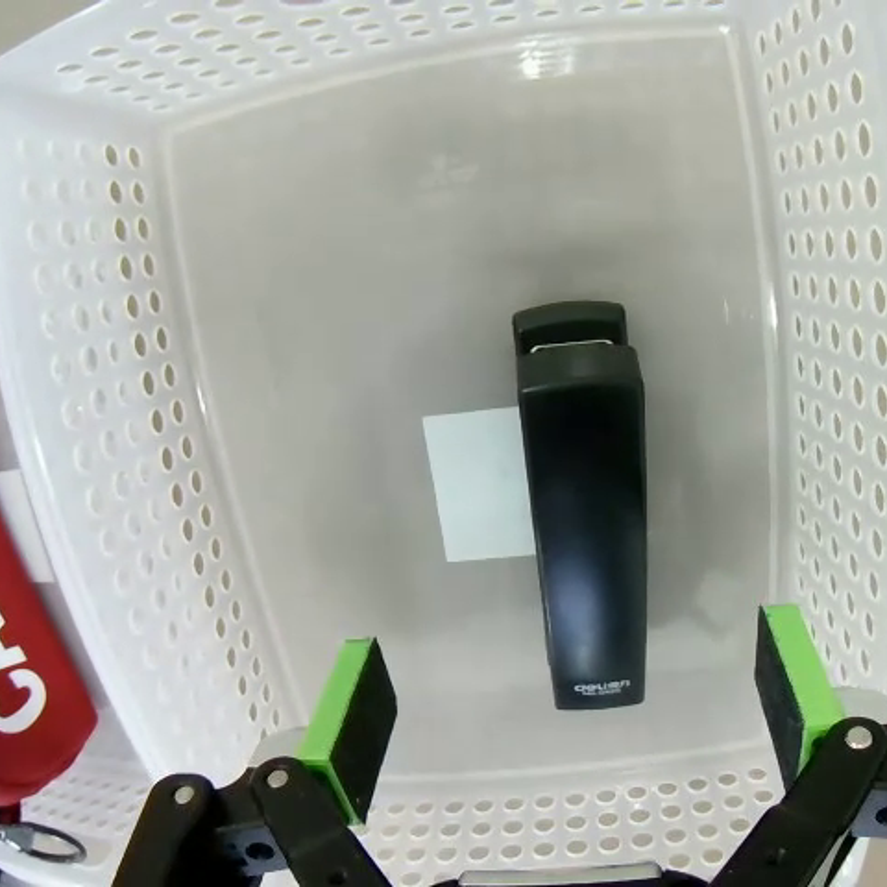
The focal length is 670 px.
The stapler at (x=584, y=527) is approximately 3 centimetres in width.
